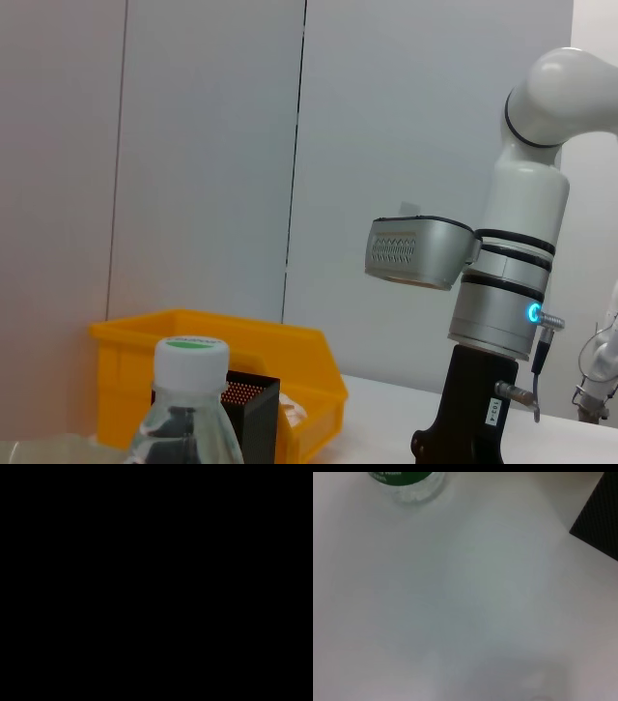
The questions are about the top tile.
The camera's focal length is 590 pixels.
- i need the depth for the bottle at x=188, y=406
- 24.3 cm
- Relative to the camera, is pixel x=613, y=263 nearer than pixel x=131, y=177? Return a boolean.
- false
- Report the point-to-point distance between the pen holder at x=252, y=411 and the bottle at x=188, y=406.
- 17.4 cm
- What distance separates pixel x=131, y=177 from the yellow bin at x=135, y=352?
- 18.9 cm
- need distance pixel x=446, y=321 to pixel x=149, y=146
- 49.8 cm
